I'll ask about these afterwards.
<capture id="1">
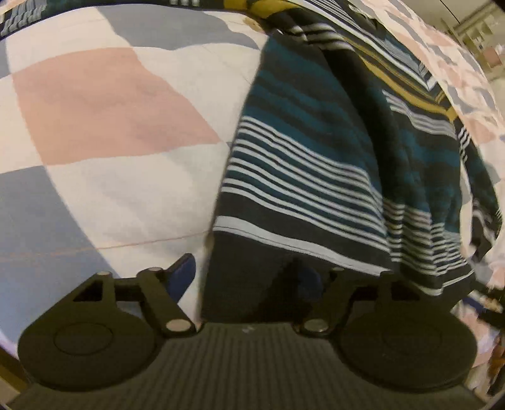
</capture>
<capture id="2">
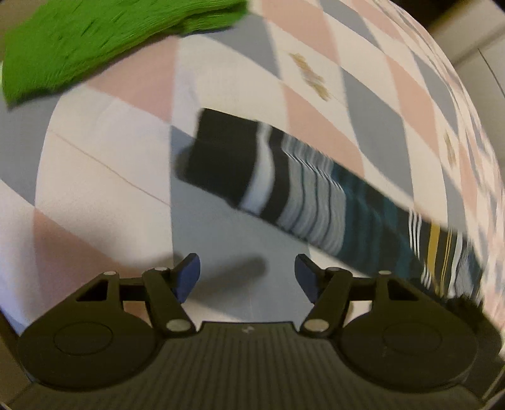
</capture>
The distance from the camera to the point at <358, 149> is 28.4cm.
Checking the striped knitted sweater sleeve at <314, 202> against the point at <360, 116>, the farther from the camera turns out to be the point at <360, 116>.
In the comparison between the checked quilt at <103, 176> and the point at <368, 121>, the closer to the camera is the checked quilt at <103, 176>.
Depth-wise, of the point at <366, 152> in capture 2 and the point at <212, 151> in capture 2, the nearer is the point at <212, 151> in capture 2.
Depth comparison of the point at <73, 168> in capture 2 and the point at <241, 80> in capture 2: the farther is the point at <241, 80> in capture 2.
